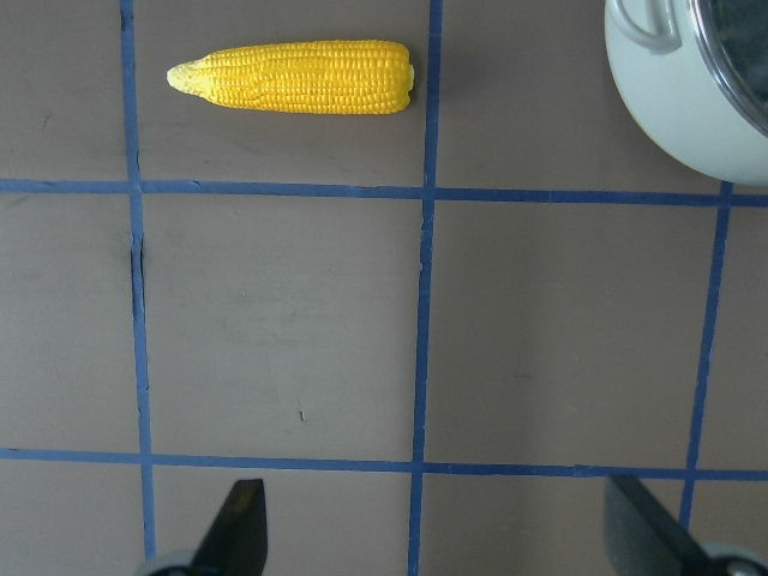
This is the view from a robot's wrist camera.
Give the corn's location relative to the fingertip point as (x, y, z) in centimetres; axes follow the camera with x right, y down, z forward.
(-5.8, -20.7, 23.4)
